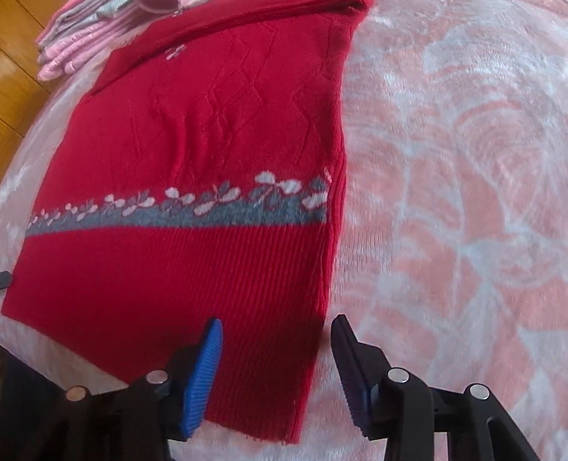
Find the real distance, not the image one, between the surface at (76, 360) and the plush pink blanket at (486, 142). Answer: 345 millimeters
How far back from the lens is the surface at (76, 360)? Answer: 169 millimeters
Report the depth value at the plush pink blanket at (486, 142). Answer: 147 millimeters
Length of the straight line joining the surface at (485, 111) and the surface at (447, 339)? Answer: 161 millimeters
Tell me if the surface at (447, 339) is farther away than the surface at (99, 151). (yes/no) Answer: No
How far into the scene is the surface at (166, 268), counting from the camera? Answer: 176 millimeters
